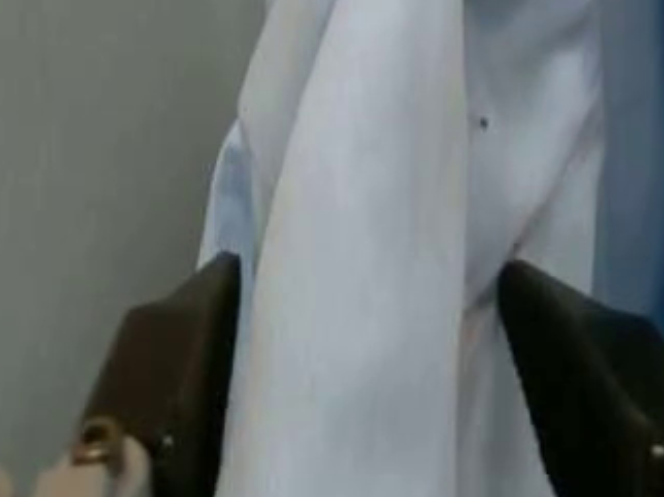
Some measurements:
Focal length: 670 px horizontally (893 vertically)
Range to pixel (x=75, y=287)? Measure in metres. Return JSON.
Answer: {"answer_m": 0.621}
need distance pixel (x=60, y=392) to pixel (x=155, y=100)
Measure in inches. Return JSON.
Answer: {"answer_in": 9.5}
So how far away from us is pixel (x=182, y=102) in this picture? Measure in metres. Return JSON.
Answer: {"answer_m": 0.730}
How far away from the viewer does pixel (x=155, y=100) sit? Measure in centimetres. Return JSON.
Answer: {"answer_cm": 69.3}
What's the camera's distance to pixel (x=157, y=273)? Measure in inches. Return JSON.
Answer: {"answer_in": 28.2}
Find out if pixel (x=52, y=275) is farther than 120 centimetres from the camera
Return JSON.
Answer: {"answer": false}
